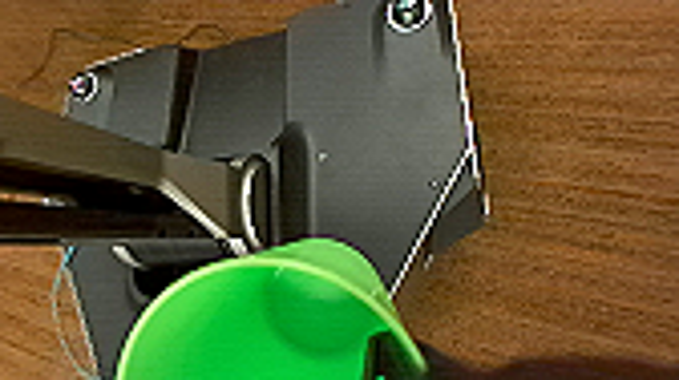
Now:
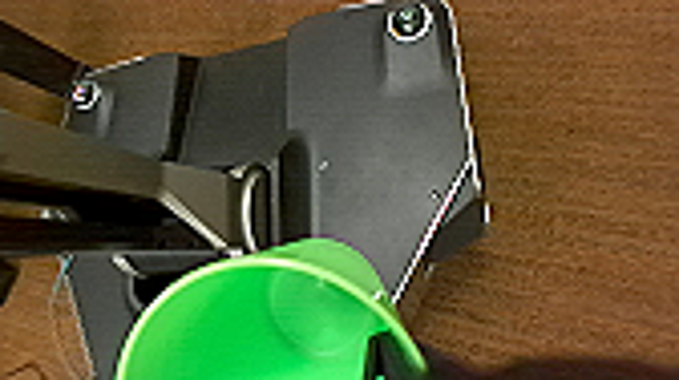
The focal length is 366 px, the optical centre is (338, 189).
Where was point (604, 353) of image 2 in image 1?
[600, 344]
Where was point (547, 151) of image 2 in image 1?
[546, 144]
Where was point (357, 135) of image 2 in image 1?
[357, 126]
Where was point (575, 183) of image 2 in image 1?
[574, 176]
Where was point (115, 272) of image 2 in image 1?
[116, 264]
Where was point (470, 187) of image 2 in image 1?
[470, 176]
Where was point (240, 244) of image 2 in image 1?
[240, 235]
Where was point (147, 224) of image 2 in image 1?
[148, 213]
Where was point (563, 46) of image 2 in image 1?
[564, 39]
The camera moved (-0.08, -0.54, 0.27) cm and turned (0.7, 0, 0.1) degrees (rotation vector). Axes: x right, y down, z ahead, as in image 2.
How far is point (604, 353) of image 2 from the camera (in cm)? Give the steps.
Same point in image 1: (600, 344)
Lens distortion: small
Without the rotation = (600, 344) rotated by (-0.7, 0, -0.1) degrees = (602, 349)
Disparity in y = 349 - 353 = -4 px, too small to triangulate
Estimated depth ≈ 59.6 cm
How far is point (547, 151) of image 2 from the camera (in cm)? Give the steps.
Same point in image 1: (546, 144)
Lens distortion: small
Without the rotation = (546, 144) rotated by (-0.7, 0, -0.1) degrees = (546, 148)
Disparity in y = 148 - 151 = -3 px, too small to triangulate
Estimated depth ≈ 65.7 cm
